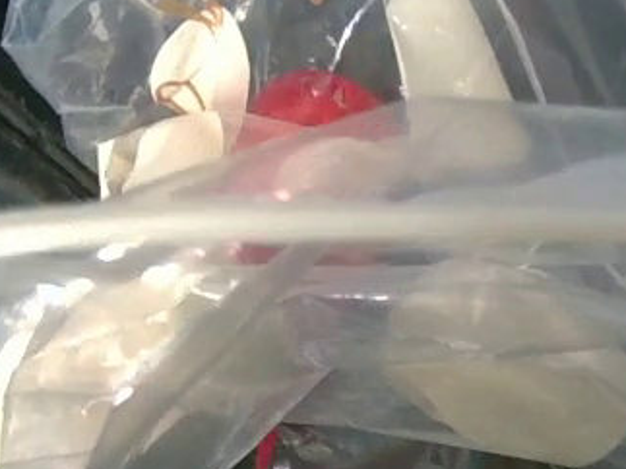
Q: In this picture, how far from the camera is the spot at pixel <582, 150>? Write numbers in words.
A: thirteen centimetres
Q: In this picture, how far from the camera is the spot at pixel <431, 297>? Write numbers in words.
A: thirteen centimetres
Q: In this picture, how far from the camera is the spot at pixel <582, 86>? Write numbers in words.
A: twelve centimetres
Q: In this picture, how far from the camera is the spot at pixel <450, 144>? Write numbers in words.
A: fourteen centimetres
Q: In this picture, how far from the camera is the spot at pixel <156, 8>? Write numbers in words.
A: sixteen centimetres
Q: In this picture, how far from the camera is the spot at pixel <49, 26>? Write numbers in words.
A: eighteen centimetres
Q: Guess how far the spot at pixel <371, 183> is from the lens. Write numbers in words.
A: fourteen centimetres
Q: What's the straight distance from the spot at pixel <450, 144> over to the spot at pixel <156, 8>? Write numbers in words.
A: six centimetres
